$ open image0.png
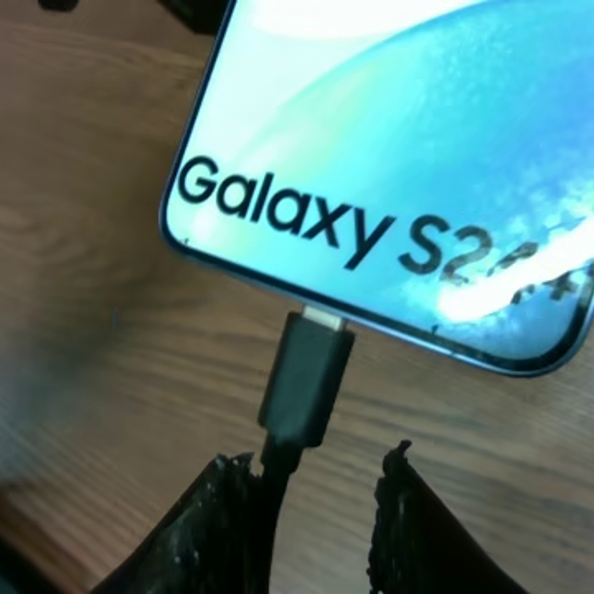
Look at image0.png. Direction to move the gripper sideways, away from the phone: left.
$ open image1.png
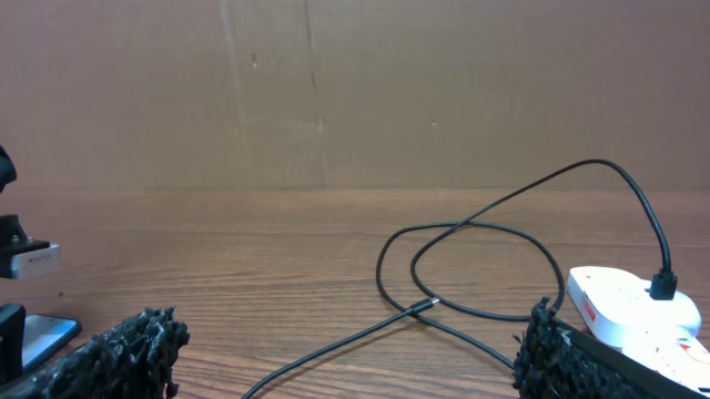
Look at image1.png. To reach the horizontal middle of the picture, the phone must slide right.
